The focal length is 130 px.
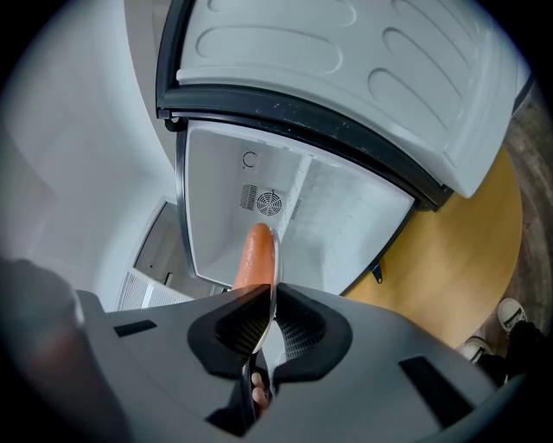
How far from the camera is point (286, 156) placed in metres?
0.35

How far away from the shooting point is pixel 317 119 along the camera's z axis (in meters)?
0.10

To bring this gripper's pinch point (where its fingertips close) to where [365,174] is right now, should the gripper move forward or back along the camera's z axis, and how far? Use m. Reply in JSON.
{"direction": "forward", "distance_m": 0.064}

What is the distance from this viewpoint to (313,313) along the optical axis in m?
0.07

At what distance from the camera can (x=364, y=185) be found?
0.32 meters

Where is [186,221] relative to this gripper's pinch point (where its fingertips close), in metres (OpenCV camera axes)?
(-0.171, -0.051, 0.126)

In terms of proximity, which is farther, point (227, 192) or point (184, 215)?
point (227, 192)

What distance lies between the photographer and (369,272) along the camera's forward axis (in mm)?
294

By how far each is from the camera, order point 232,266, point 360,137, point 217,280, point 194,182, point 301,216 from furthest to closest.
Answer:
1. point 301,216
2. point 232,266
3. point 217,280
4. point 194,182
5. point 360,137

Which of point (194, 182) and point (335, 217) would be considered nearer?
point (194, 182)

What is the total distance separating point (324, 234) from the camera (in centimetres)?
46.5

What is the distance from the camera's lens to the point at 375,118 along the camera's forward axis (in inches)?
3.58

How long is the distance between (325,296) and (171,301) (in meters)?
1.50

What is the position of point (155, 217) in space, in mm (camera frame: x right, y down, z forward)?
(-1404, -31, 1221)

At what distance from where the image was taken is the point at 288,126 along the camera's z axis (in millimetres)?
112

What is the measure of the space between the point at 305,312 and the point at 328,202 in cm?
38.6

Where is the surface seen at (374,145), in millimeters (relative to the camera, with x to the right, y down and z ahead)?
(103, -77, 105)

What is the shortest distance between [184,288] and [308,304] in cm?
393.0

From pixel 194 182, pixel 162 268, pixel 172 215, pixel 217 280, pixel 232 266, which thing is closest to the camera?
pixel 194 182

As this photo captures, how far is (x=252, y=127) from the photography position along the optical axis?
150 millimetres

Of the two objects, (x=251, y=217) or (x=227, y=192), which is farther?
(x=251, y=217)

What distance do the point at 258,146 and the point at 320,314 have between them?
1.261ft

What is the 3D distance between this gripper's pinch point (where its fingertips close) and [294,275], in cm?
34.1

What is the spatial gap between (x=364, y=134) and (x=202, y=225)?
0.33 m

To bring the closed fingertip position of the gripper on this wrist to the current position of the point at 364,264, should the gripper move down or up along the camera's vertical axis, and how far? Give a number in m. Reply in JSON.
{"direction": "down", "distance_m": 0.052}

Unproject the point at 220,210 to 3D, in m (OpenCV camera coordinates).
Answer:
(-0.159, -0.028, 0.363)

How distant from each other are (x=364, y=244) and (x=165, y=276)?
3.86 m
